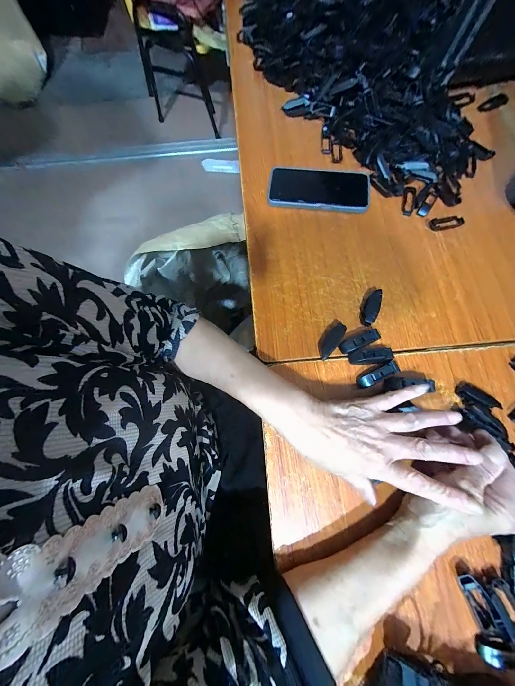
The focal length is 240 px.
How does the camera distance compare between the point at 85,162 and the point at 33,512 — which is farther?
the point at 85,162

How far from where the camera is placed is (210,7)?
0.967 metres

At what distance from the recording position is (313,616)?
0.727ft

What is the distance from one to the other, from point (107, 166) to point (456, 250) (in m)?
1.599

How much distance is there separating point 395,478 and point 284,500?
0.425 feet

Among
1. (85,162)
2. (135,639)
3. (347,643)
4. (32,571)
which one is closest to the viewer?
(32,571)

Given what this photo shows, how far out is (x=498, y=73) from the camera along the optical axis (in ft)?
1.463

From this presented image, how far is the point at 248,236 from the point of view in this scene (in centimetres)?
39.0

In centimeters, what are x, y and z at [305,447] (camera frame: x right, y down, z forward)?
(5.1, 11.1, 25.6)

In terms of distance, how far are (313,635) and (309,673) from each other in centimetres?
2.3

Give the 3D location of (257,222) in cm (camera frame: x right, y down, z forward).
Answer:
(0.0, -19.8, 39.3)

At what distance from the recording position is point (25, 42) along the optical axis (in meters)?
1.169

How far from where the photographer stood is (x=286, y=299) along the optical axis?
1.165 feet

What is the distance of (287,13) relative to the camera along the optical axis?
491mm

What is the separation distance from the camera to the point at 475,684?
23.9cm

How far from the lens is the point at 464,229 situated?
0.385 metres

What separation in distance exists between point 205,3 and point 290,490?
1688mm

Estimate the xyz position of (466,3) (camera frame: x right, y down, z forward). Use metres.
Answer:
(0.307, -0.499, 0.354)

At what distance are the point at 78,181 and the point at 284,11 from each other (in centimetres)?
129.5

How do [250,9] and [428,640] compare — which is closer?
[428,640]

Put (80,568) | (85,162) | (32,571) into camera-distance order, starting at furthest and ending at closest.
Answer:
(85,162) > (80,568) > (32,571)

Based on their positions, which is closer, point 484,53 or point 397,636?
point 397,636

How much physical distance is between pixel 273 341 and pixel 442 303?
25.4 cm
